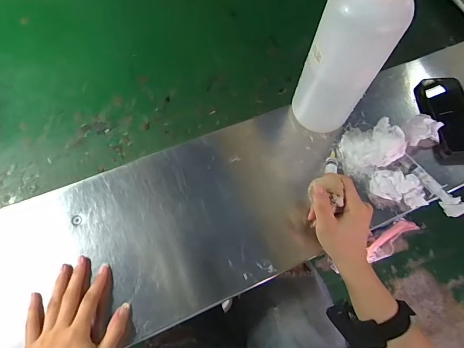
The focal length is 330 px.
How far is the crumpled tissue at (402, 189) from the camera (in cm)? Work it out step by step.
Edges: (368, 189), (425, 192)
Actual size ≈ 8.6 cm
Size in pixels = √((425 - 368)² + (192 - 189)²) = 57 px
Depth = focal length × actual size / size in pixels = 330 × 8.6 / 57 = 49.8 cm
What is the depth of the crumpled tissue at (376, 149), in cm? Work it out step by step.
Edges: (337, 157), (405, 135)
Actual size ≈ 11.0 cm
Size in pixels = √((405 - 337)² + (157 - 135)²) = 71 px
Depth = focal length × actual size / size in pixels = 330 × 11.0 / 71 = 51.1 cm
